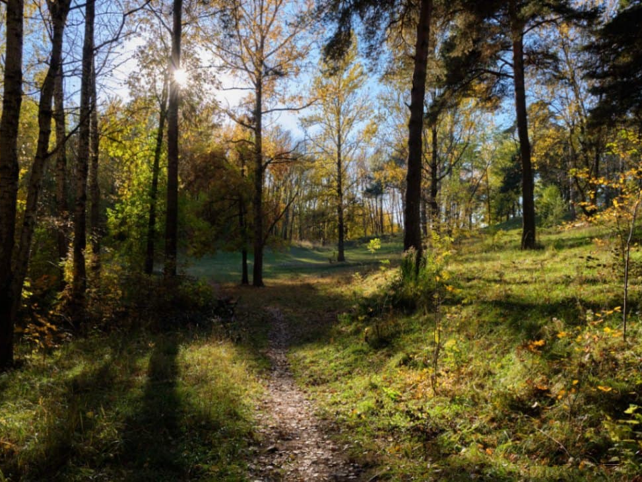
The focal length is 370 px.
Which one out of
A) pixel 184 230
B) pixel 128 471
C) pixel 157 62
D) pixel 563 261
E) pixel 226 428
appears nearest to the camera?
pixel 128 471

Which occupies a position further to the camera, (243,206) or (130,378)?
(243,206)

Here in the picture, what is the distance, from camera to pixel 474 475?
3.33 meters

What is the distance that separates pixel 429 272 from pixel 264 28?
42.4 feet

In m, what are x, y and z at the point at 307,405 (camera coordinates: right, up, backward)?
(-0.21, -2.46, -5.56)

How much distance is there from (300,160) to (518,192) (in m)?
35.4

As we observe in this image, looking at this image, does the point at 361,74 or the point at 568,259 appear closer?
the point at 568,259

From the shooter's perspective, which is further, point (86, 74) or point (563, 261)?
point (563, 261)

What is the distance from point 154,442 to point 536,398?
13.6ft

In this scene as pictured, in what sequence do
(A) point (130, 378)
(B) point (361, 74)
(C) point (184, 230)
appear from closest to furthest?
(A) point (130, 378)
(C) point (184, 230)
(B) point (361, 74)

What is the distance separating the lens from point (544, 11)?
1081cm

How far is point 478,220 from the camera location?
106 ft

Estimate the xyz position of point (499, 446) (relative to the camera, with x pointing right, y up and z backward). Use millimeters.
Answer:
(1762, -2024, -3741)

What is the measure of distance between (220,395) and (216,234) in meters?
14.7

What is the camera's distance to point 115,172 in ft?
69.6

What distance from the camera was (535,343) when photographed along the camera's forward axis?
456cm

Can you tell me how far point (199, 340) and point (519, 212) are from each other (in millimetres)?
62067

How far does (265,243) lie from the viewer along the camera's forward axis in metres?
19.9

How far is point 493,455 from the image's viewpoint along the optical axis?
3594 mm

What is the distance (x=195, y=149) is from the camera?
20.2 m

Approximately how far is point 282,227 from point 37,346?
48.7 m

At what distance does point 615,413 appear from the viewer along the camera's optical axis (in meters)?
3.57

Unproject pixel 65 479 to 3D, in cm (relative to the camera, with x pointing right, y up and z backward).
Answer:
(-217, -202, -309)
